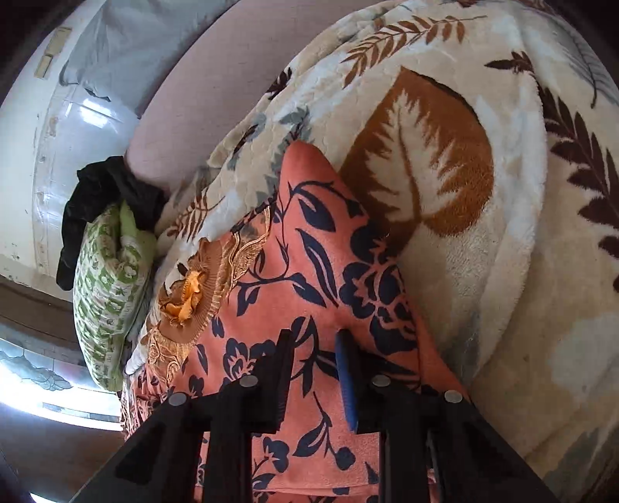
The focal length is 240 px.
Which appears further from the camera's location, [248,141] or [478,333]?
[248,141]

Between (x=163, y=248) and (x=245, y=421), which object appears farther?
(x=163, y=248)

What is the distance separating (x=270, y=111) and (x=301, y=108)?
0.221 ft

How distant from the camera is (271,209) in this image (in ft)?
0.611

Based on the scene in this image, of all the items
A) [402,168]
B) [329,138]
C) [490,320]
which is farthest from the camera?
[329,138]

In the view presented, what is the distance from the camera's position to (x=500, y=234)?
8.3cm

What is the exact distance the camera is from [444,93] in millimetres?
117

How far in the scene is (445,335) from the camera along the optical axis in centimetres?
9.3

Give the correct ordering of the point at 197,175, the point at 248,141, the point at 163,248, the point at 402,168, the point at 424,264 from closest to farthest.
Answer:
1. the point at 424,264
2. the point at 402,168
3. the point at 248,141
4. the point at 197,175
5. the point at 163,248

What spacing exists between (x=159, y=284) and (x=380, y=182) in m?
0.415

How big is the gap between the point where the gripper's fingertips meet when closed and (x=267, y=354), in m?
0.040

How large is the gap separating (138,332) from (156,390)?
213 millimetres

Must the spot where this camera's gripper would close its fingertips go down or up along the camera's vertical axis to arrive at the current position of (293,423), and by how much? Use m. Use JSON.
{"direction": "down", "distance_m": 0.053}

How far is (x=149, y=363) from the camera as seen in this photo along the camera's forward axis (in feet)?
0.889

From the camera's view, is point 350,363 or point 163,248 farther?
point 163,248

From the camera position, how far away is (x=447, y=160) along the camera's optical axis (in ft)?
0.369

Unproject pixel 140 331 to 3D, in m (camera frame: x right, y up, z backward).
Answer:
(-0.355, -0.120, -0.382)

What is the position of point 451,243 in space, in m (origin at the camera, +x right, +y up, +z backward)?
(0.068, 0.015, -0.104)

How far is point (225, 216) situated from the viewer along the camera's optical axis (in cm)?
25.3

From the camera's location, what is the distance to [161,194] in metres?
0.354

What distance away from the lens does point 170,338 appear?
0.824 ft

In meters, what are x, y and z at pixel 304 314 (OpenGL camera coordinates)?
(-0.005, -0.024, -0.136)

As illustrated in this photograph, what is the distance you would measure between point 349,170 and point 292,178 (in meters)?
0.050

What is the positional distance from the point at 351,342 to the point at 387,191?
92 millimetres

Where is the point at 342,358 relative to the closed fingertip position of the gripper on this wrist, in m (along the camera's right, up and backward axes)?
(0.011, 0.001, 0.035)

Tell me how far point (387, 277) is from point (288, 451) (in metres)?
0.118

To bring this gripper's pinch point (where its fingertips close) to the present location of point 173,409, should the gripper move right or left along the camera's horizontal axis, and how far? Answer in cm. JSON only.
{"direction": "left", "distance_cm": 4.7}
